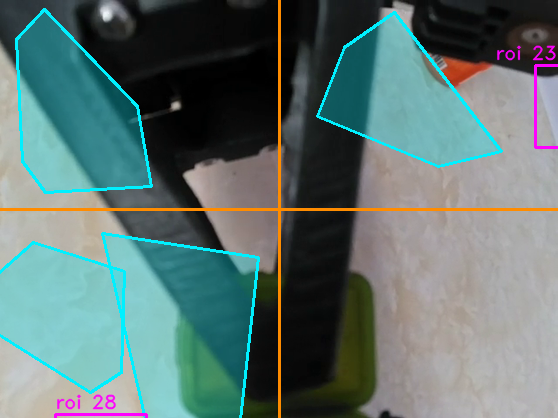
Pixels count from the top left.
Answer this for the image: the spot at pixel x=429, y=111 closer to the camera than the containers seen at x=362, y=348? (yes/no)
no
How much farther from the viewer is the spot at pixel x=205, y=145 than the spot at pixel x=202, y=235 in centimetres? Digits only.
5.6
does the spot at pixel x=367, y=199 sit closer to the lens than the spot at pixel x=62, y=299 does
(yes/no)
no
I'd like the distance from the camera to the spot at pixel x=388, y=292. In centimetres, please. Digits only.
28.6
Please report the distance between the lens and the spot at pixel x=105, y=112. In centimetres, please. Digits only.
6.2
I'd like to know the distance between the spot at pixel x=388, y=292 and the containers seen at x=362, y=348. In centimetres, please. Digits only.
20.9
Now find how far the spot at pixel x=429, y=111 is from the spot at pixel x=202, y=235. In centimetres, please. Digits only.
32.7
